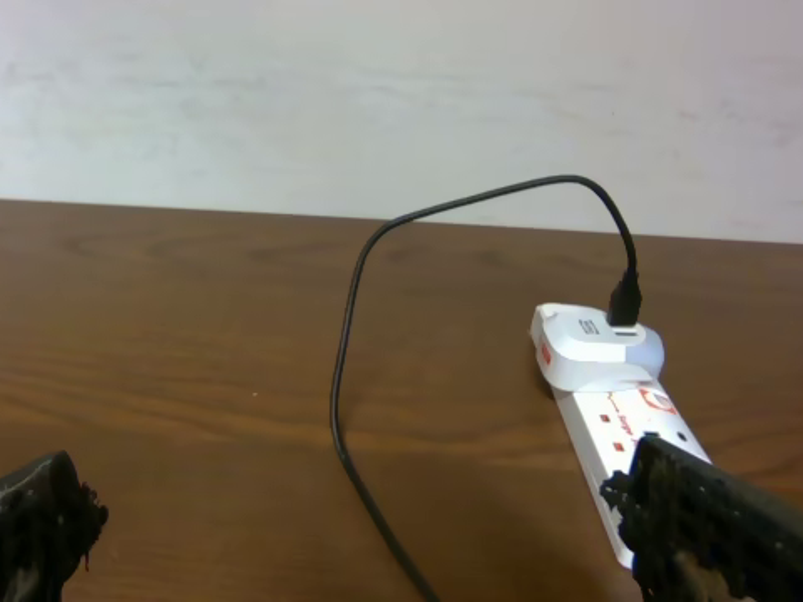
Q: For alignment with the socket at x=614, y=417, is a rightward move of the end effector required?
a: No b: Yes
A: b
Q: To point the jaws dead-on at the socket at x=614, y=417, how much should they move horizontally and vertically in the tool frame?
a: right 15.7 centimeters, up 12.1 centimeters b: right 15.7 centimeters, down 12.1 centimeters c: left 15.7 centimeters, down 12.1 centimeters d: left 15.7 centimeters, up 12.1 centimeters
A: b
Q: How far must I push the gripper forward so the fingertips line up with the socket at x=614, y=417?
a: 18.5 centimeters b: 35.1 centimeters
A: a
